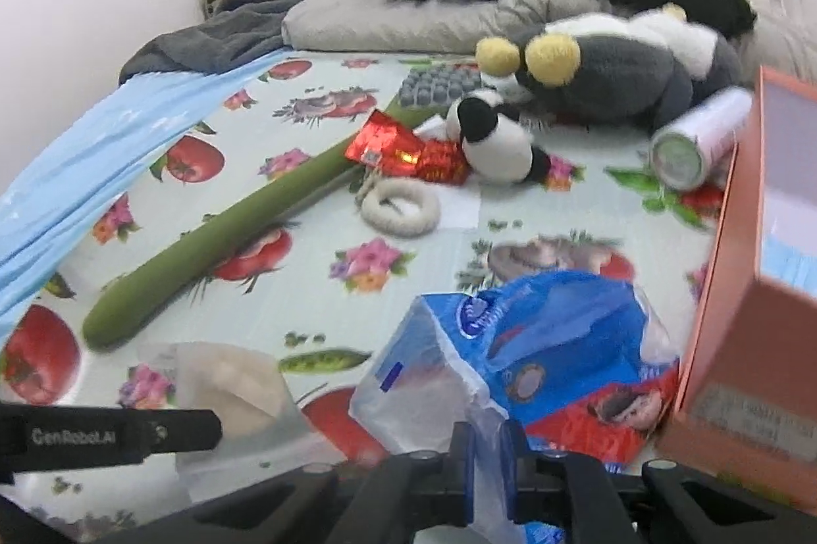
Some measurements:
will need to grip the little panda toy at 500,150, how wide is it
A rough figure will do.
Roughly 51 millimeters.
The orange box at 796,391 to the little panda toy at 500,150, how far? A rough figure will do.
I get 275 millimeters.
Which is nearer to the camera, would you say: the little panda toy at 500,150 or the orange box?
The orange box, by the look of it.
